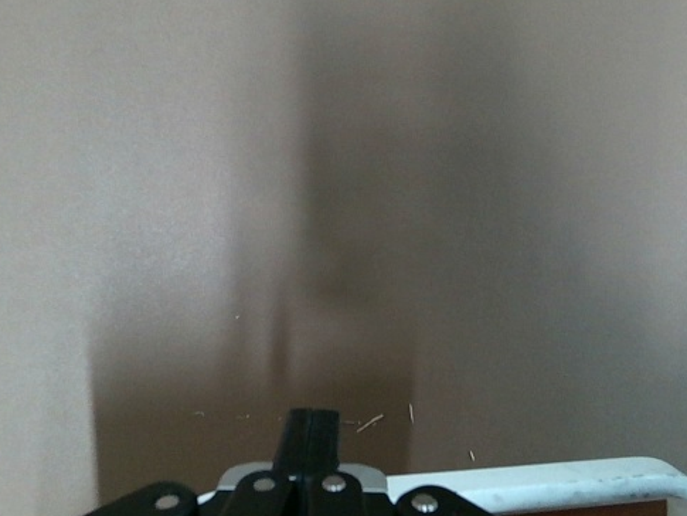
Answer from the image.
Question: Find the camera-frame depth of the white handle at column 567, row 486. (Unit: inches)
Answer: Roughly 6.6 in.

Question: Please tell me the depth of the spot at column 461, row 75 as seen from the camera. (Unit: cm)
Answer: It's about 28.9 cm away.

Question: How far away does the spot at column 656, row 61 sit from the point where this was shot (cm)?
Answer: The depth is 30.4 cm.

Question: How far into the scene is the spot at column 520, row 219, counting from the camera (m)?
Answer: It's about 0.307 m away.

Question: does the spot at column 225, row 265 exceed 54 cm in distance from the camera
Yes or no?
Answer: No.

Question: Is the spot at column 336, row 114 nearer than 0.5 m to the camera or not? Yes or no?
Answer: Yes.

